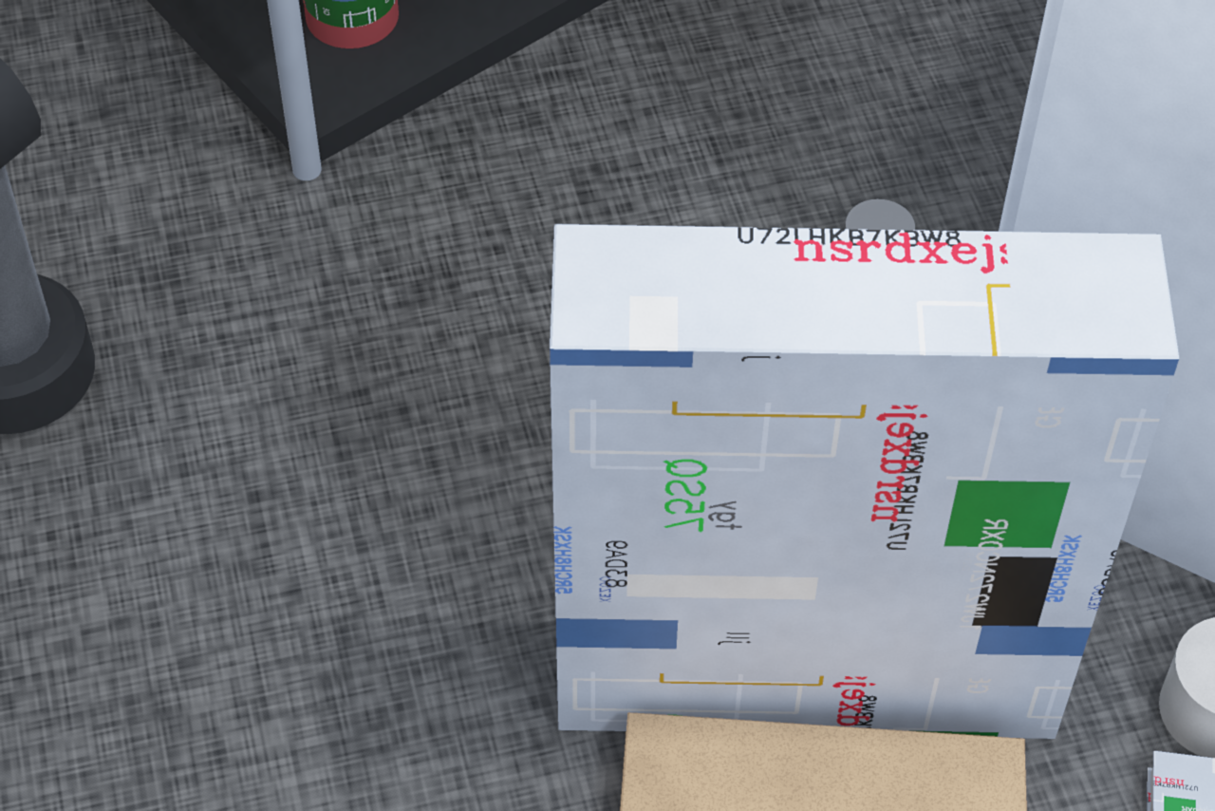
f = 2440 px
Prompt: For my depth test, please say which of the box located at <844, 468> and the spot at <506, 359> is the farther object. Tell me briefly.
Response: That would be the spot at <506, 359>.

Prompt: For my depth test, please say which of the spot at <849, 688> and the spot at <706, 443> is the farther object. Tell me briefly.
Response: That would be the spot at <849, 688>.

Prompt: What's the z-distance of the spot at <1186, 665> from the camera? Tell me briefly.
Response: I'd say 1.018m.

